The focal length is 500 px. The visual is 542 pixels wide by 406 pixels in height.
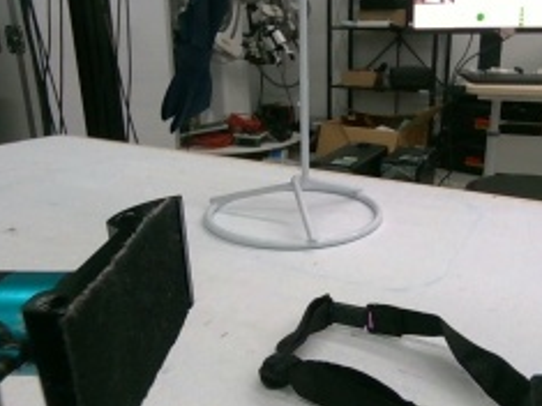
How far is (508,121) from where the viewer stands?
2.473 meters

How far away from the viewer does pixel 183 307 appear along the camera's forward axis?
9.6 centimetres

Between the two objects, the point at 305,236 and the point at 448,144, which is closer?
the point at 305,236

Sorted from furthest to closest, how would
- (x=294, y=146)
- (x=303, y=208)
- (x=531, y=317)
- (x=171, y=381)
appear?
(x=294, y=146) > (x=303, y=208) > (x=531, y=317) > (x=171, y=381)

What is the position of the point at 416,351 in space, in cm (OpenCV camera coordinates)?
(6.5, 6.7, 21.9)

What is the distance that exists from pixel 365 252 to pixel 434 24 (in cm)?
153.5

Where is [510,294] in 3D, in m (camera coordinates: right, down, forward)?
(0.132, 0.050, 0.261)

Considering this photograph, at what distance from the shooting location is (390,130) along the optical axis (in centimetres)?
251.7

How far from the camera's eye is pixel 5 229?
1.272 feet

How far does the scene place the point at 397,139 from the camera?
250.6cm

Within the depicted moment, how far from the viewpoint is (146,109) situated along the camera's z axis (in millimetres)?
2563

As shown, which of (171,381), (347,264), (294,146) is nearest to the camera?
(171,381)

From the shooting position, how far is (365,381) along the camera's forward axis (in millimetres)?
176

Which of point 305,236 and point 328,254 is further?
point 305,236

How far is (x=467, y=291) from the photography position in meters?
0.266

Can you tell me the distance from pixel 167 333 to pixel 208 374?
135 mm

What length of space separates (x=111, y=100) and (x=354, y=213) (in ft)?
4.279

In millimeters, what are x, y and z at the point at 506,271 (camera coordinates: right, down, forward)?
(142, 41, 287)

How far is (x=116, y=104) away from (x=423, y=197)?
4.311 feet

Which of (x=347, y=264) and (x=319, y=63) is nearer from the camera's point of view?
(x=347, y=264)

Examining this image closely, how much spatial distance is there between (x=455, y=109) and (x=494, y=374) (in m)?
2.780

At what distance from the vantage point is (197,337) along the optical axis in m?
0.241

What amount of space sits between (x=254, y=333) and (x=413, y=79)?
298.6cm
